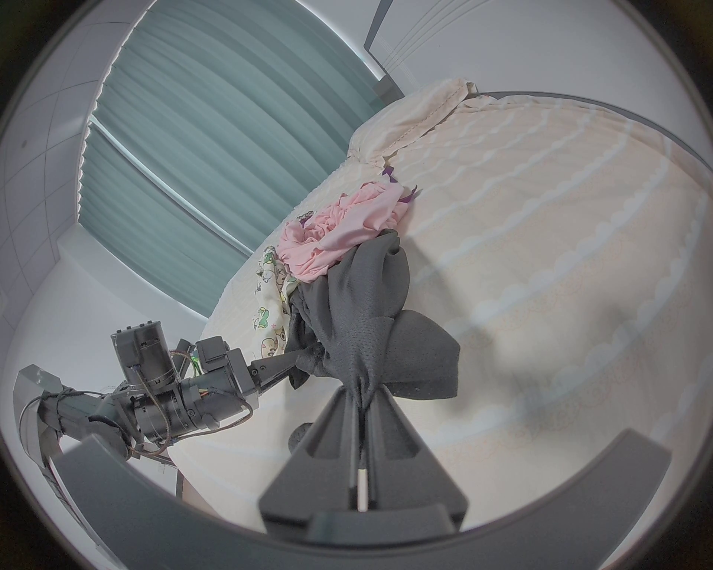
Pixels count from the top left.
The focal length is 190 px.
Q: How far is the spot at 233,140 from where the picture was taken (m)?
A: 1.076 meters
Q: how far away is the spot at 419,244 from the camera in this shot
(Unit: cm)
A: 24.3 centimeters
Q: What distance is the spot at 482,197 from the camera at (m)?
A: 0.210 meters
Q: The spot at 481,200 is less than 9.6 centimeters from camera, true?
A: No
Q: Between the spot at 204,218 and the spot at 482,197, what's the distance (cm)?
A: 207.0 centimeters
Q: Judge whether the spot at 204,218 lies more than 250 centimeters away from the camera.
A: No
